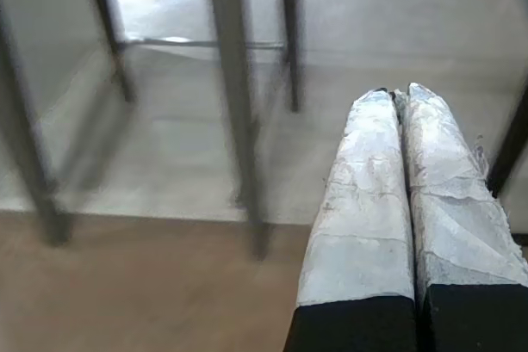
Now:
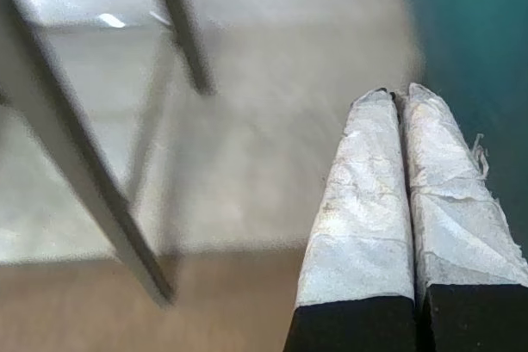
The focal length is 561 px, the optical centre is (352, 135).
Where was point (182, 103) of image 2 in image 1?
[280, 118]
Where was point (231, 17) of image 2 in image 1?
[319, 59]
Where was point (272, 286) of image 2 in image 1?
hidden
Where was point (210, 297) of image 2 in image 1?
[296, 260]
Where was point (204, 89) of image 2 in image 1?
[297, 109]
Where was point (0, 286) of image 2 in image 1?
[124, 232]
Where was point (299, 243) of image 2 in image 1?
hidden
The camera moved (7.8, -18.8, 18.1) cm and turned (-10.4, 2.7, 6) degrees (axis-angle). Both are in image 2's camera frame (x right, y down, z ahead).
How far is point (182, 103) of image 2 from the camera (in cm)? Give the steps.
In image 1: (280, 118)
Lens distortion: small
Without the rotation = (280, 118) rotated by (10.4, -2.7, -6) degrees = (244, 23)
Parallax in y = 23 - 103 = -80 px
Pixels from centre = 23 - 135 = -112 px
Depth = (focal length * move down - pixels from centre * move ahead) / parallax = (561 * (-18.8) - (-112) * 18.1) / (-80) = (-10546.8 - (-2027.2)) / (-80) = -8519.6 / (-80) = 106.5 cm
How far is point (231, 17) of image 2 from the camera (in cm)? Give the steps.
In image 1: (319, 59)
Lens distortion: small
Without the rotation = (319, 59) rotated by (10.4, -2.7, -6) degrees = (277, -43)
Parallax in y = -43 - 17 = -60 px
Pixels from centre = -43 - 135 = -178 px
Depth = (focal length * move down - pixels from centre * move ahead) / parallax = (561 * (-18.8) - (-178) * 18.1) / (-60) = (-10546.8 - (-3221.8)) / (-60) = -7325 / (-60) = 122.1 cm
